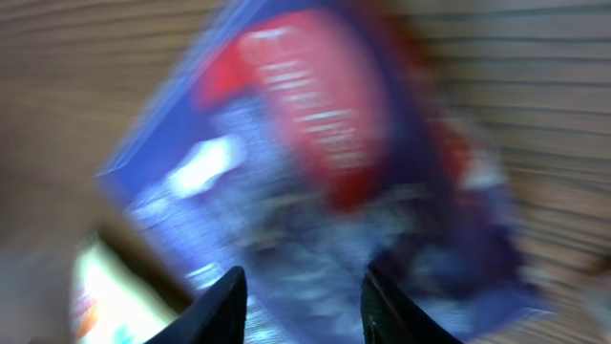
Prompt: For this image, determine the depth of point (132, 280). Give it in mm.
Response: 218

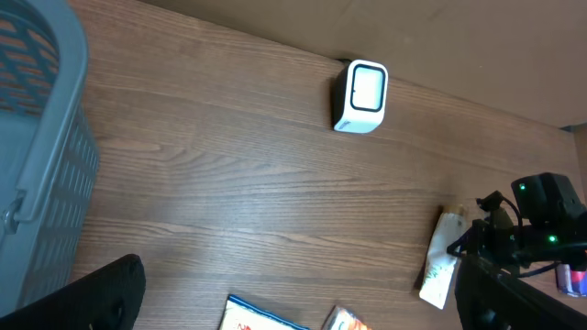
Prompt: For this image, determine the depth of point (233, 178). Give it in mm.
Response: 512

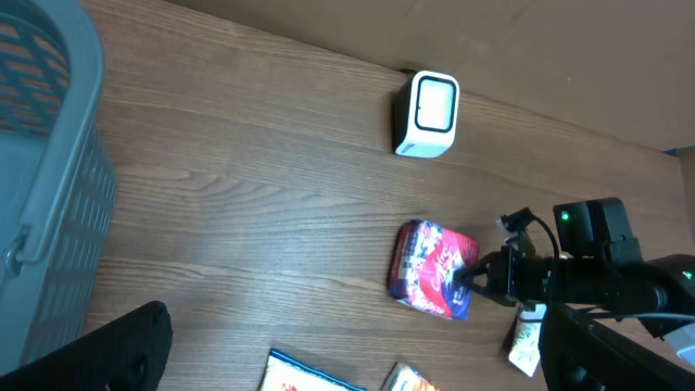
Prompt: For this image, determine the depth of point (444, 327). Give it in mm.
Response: 576

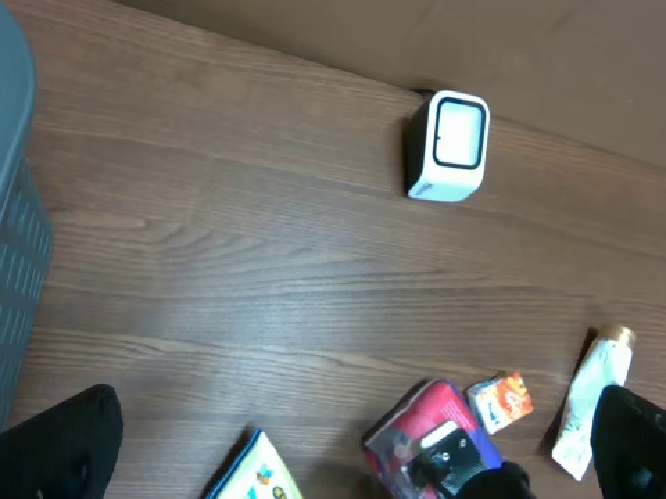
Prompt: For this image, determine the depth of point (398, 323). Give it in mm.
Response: 562

